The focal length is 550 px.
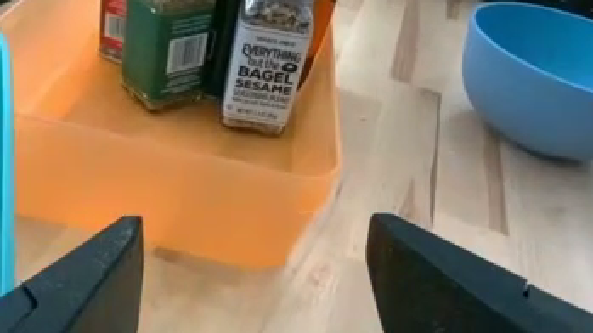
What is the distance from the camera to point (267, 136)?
359 millimetres

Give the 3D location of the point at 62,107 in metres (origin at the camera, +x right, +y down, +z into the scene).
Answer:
(-0.149, -0.037, 0.329)

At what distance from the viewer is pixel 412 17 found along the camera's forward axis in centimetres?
59.0

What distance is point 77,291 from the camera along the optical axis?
7.0cm

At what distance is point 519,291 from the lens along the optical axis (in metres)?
0.079

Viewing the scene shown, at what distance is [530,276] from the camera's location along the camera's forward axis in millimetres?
317

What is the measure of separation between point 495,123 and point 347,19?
20.1 cm

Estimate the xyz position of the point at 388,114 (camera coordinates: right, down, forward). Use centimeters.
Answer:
(6.5, -3.9, 41.9)

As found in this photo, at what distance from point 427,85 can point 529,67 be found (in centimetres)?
11.5

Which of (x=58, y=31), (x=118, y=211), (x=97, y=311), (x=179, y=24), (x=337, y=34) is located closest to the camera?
(x=97, y=311)

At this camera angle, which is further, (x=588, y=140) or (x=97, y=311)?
(x=588, y=140)

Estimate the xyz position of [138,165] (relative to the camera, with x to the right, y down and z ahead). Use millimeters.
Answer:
(-67, 0, 227)

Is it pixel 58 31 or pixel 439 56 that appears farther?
pixel 439 56

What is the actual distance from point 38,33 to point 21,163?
0.139 m

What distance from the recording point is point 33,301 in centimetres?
6.6

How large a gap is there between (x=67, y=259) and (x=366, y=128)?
1.079 feet

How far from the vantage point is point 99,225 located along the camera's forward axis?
0.257m

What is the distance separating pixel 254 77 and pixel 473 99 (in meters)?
0.174

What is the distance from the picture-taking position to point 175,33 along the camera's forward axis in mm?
318

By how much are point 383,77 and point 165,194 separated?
10.83 inches

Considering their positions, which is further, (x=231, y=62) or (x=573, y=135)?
(x=573, y=135)

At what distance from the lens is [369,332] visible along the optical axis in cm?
25.8

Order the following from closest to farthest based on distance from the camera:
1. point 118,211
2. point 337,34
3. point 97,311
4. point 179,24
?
1. point 97,311
2. point 118,211
3. point 179,24
4. point 337,34
